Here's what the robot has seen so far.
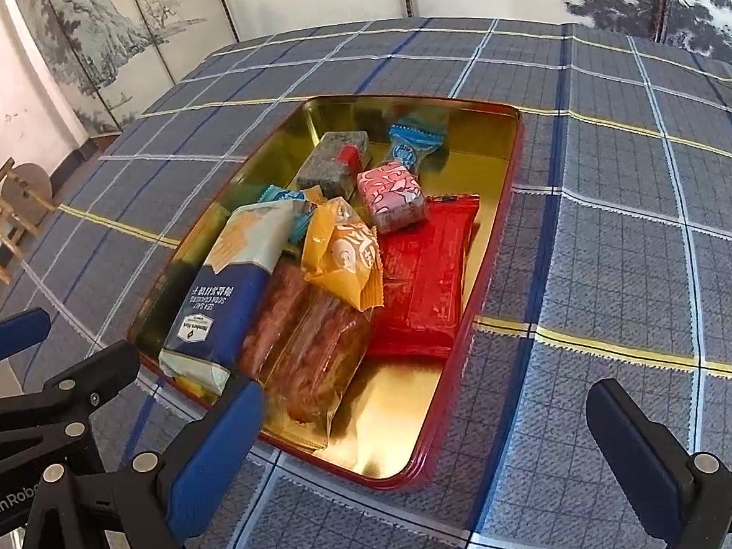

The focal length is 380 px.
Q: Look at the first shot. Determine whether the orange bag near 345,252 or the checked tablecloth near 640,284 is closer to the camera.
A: orange bag
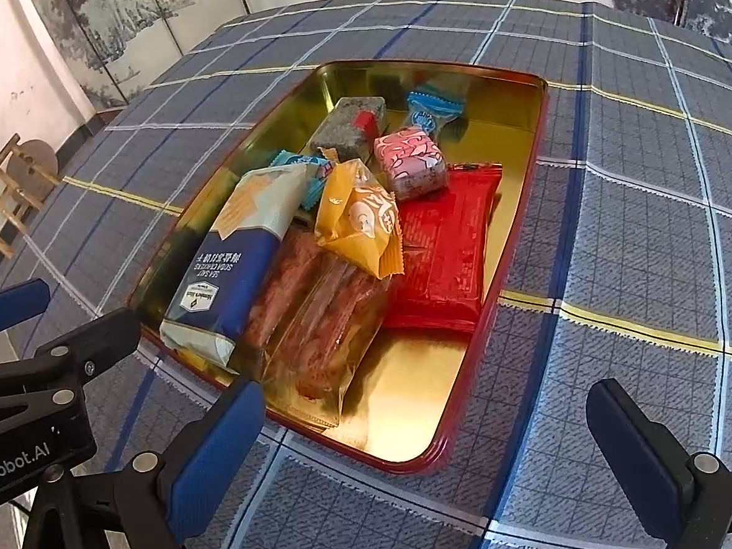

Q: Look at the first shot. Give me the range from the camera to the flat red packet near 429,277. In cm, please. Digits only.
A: 20.6
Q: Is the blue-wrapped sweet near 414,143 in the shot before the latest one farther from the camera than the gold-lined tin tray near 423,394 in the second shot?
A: Yes
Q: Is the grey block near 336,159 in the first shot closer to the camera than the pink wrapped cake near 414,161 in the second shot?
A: No
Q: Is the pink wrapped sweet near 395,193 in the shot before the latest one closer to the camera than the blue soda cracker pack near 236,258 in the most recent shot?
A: No
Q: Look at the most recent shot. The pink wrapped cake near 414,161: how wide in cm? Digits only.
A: 3.3
